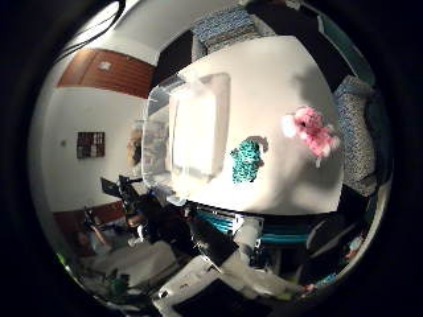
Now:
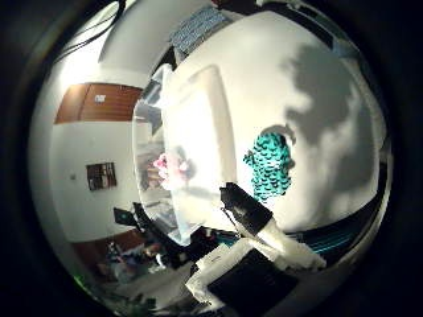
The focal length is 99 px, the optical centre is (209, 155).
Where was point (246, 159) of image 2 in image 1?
[232, 153]
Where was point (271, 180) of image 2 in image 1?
[244, 169]
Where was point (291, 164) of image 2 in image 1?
[260, 163]
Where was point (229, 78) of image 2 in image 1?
[236, 90]
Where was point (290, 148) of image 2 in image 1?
[260, 153]
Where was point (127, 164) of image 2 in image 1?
[120, 136]
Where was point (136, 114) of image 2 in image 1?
[152, 97]
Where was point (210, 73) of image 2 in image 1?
[223, 80]
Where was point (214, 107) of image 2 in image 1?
[219, 109]
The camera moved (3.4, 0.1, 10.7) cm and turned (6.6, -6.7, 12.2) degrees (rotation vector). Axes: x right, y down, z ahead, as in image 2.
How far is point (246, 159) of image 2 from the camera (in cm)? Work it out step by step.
Same point in image 1: (232, 153)
Lens distortion: small
With the camera's turn undone = (232, 153) rotated by (-6.6, 6.7, -12.2) degrees = (245, 158)
Disparity in x = 245 − 246 = -1 px, too small to triangulate
Estimated depth ≈ 22.7 cm
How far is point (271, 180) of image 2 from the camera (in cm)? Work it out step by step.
Same point in image 1: (244, 169)
Lens distortion: too large to triangulate
Estimated depth ≈ 16.6 cm
